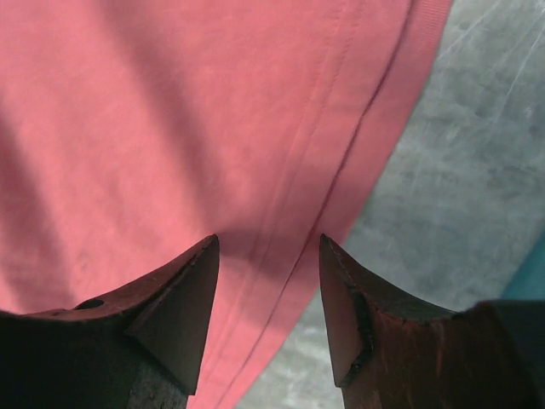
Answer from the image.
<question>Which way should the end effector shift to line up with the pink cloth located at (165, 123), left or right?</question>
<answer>left</answer>
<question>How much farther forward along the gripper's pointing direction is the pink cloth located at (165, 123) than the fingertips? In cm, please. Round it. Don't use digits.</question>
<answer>three centimetres</answer>
